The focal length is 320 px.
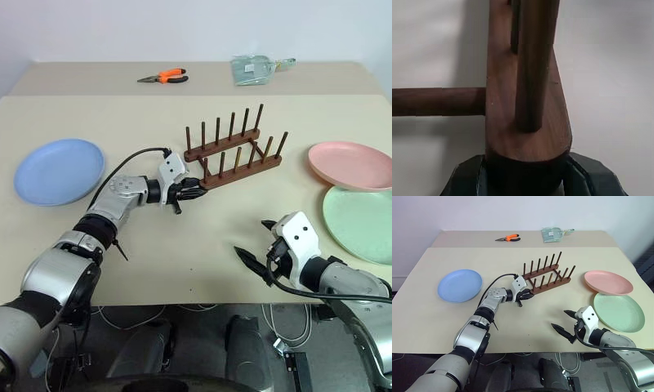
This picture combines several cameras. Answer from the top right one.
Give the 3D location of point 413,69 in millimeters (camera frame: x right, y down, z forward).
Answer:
(-49, -12, 142)

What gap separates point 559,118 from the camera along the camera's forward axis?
0.306ft

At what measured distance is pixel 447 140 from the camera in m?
0.112

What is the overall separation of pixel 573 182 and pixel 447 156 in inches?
1.77

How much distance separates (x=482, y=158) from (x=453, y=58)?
0.235 feet

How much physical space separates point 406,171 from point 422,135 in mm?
16

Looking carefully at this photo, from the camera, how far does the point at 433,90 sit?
0.108m

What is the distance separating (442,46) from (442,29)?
1.5 cm

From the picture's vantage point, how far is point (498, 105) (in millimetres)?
96

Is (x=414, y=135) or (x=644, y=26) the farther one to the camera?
(x=644, y=26)

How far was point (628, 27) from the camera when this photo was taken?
0.178 m

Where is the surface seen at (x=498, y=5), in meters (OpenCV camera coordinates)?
(-0.011, -0.040, 0.145)

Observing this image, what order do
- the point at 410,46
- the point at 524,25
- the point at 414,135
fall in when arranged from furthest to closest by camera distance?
the point at 410,46
the point at 414,135
the point at 524,25

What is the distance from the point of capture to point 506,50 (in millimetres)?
117

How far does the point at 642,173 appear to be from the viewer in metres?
0.106

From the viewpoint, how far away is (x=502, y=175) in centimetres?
8.7

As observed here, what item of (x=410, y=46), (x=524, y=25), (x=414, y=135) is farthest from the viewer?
(x=410, y=46)

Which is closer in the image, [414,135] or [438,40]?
[414,135]

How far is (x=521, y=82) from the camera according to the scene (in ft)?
0.268

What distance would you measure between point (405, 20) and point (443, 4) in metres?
0.025

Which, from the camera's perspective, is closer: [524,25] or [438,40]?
[524,25]

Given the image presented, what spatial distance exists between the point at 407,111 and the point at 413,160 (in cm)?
1.7

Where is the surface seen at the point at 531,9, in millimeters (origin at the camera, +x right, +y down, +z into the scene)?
(2, -18, 68)
